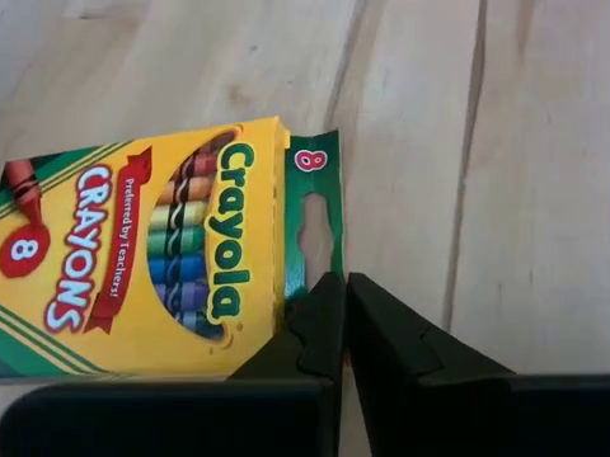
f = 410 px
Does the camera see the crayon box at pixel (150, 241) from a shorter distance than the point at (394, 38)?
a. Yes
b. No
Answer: a
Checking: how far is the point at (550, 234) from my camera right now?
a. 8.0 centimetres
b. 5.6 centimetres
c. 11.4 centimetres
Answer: c
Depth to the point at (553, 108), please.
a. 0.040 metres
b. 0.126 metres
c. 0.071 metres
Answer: b
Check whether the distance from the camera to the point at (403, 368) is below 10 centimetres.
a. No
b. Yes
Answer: b
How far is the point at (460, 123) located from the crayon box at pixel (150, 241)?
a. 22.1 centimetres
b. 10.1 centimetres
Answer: b
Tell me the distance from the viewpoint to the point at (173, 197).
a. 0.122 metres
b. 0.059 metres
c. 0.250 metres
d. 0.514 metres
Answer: a
